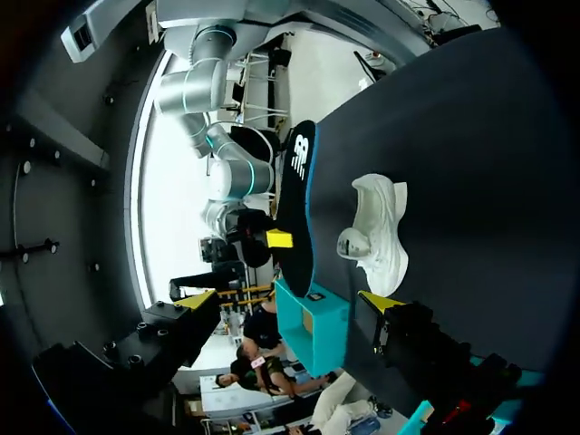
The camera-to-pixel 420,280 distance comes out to 0.33m.
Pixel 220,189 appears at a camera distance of 0.46m.
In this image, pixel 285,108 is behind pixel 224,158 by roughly 2.33m.
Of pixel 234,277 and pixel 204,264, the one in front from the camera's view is pixel 234,277.
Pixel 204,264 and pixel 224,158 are 2.86m apart.
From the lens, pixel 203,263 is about 2.99m away.
